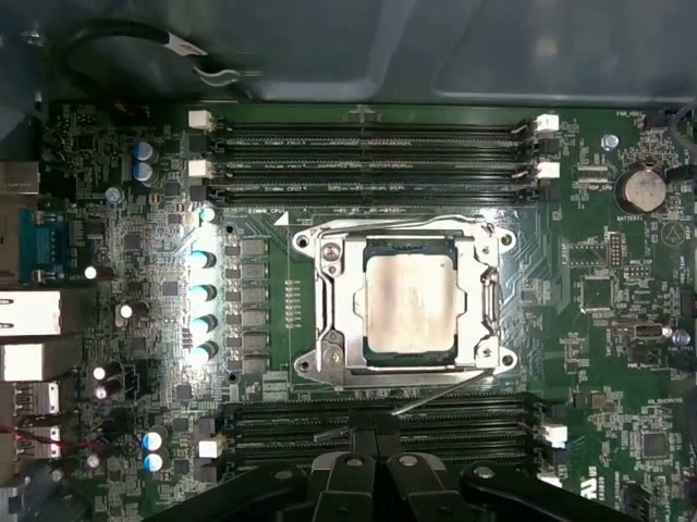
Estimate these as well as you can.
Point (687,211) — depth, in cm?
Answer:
Around 21.0 centimetres.
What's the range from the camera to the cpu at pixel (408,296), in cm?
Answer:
Estimated at 19.2 centimetres.
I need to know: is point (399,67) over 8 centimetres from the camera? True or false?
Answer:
true
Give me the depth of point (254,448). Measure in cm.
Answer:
Estimated at 19.2 centimetres.
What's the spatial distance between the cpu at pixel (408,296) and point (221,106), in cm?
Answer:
I'd say 12.0 centimetres.
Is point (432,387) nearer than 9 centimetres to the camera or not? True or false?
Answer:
false
